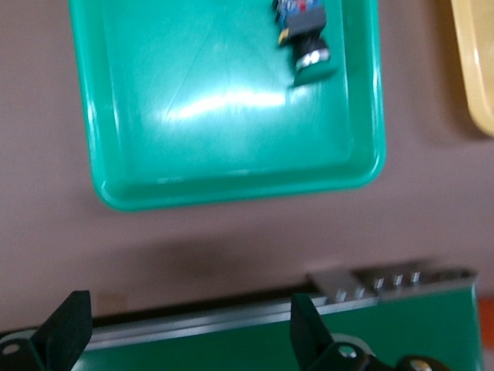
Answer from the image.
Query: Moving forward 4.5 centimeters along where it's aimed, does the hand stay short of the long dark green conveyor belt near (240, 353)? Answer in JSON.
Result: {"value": true}
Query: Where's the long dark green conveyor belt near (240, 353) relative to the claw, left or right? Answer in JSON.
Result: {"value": "right"}
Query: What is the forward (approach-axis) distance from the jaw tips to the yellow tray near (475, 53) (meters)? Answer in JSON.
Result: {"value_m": 0.130}
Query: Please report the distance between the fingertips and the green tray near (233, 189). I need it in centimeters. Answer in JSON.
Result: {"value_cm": 14.5}
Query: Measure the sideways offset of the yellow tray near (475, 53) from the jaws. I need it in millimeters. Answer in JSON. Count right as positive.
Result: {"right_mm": 225}
